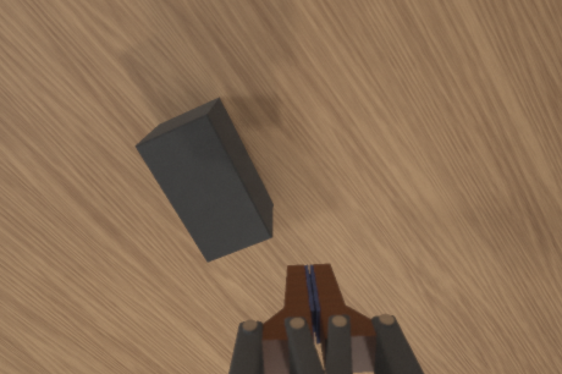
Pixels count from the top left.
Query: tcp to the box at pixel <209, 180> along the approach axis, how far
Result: 1.0 inches.
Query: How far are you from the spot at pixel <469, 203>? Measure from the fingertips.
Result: 4.5 inches.
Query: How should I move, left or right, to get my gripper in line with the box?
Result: Left.
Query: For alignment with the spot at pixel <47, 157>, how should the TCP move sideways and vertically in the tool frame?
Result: Left by 5.3 inches; up by 1.3 inches.
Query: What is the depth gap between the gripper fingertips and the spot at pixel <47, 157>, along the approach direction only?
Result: 2.4 inches.
